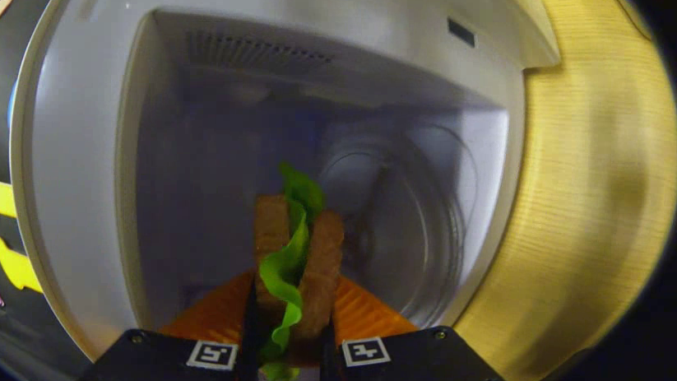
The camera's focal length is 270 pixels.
Input: depth from camera for the spot at pixel column 426, row 219
Output: About 7.5 inches
Input: Say the depth of the spot at pixel column 487, row 164.
Output: About 5.8 inches
Input: How far off is the sandwich at column 294, row 250 from the spot at pixel column 200, row 2?
Output: About 4.1 inches
Input: How far does the sandwich at column 294, row 250 lie from the point of view of this shot?
Output: About 4.1 inches
Input: How much deeper does the spot at pixel column 299, row 344 sit in the image than the spot at pixel column 200, row 2?
Output: About 1.9 inches
